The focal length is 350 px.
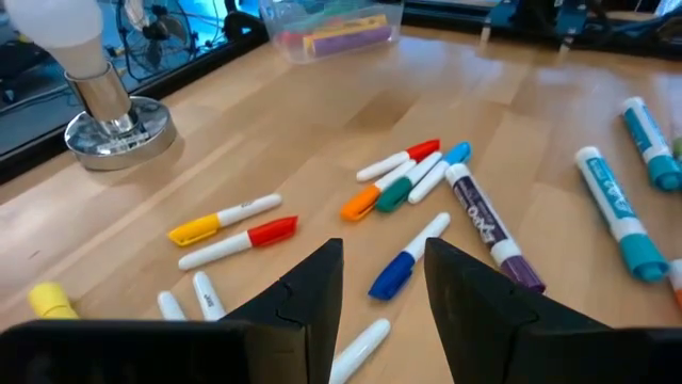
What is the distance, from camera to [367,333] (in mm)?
195

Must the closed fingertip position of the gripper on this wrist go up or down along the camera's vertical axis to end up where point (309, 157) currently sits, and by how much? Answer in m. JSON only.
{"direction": "up", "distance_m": 0.055}

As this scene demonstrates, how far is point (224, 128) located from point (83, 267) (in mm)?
190

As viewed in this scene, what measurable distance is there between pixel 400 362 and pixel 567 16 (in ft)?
1.727

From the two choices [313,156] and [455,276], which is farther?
[313,156]

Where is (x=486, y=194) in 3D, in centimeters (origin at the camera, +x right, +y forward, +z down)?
(11.5, 27.9, -0.1)

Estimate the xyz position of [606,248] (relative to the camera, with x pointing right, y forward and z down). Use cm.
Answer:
(18.1, 23.5, 3.6)

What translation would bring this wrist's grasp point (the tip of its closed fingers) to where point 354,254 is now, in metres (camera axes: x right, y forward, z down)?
(-0.003, 0.135, 0.023)

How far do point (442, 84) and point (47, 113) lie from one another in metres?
2.763

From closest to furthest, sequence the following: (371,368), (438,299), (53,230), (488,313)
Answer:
(488,313), (438,299), (371,368), (53,230)

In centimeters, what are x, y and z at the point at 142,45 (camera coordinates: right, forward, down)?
(-139.6, 236.0, -103.6)

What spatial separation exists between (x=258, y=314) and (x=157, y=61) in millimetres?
2865

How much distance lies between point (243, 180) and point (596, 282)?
0.276 m

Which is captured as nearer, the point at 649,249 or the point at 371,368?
the point at 371,368

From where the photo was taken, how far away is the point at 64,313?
20.8 centimetres

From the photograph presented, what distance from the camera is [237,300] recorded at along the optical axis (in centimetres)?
22.3

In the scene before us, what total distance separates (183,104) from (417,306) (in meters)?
0.372

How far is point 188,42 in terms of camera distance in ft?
7.977

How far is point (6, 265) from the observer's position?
0.255 meters

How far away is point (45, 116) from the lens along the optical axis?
7.224 ft

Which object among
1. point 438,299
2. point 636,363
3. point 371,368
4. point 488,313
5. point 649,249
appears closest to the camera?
point 636,363

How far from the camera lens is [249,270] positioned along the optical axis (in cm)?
23.9

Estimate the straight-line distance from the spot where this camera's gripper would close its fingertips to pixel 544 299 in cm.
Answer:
5.2

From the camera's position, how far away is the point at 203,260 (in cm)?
24.1

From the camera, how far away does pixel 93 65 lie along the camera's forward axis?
294 mm

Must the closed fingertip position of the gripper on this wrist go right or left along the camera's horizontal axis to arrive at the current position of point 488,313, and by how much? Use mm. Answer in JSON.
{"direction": "right", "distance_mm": 17}

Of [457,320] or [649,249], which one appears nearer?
[457,320]
